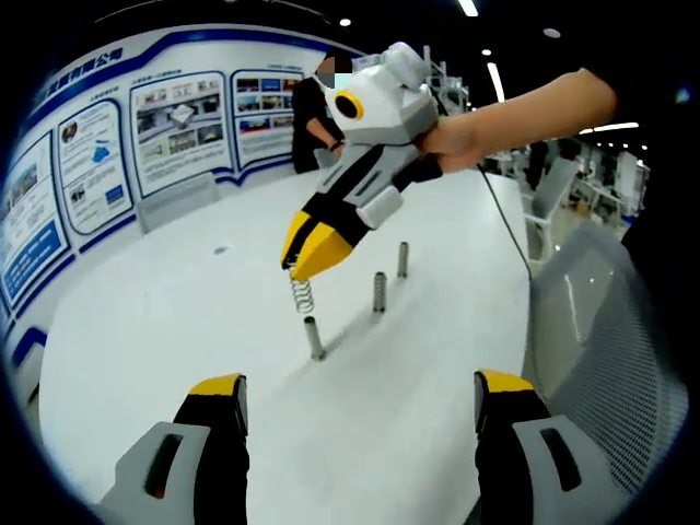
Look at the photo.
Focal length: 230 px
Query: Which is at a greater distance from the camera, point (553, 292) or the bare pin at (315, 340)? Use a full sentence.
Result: Between the bare pin at (315, 340) and point (553, 292), the one that lies farther from the camera is point (553, 292).
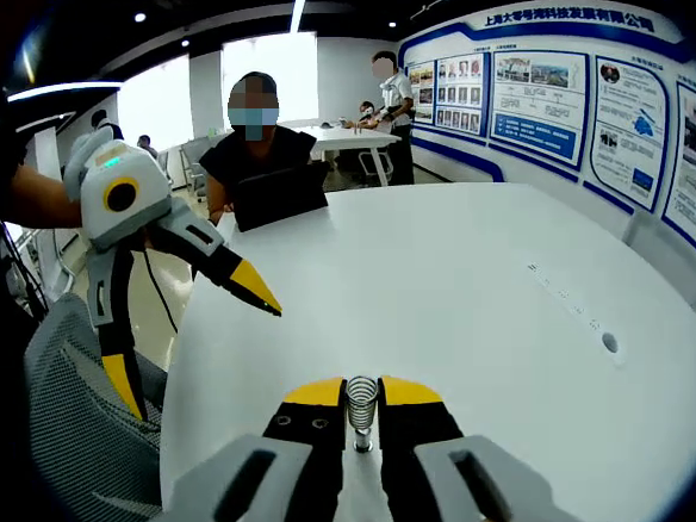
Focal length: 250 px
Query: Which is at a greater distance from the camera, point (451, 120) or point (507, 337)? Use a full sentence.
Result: Between point (507, 337) and point (451, 120), the one that lies farther from the camera is point (451, 120).
